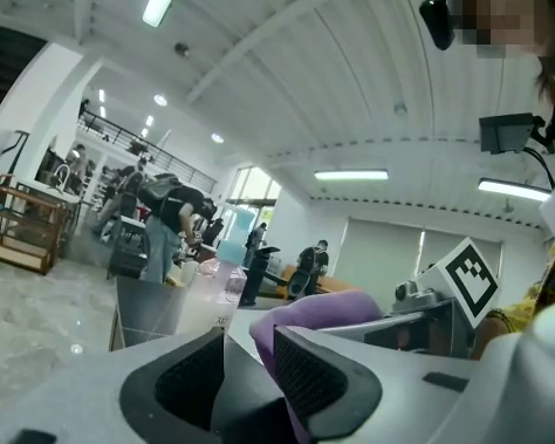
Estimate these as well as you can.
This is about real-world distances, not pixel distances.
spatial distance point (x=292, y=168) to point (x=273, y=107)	164 centimetres
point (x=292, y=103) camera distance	225 centimetres
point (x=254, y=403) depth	14 centimetres
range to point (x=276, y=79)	191 centimetres
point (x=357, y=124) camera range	225 centimetres
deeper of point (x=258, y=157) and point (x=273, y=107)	point (x=258, y=157)
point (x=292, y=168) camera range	392 centimetres
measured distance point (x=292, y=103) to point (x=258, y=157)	149 centimetres
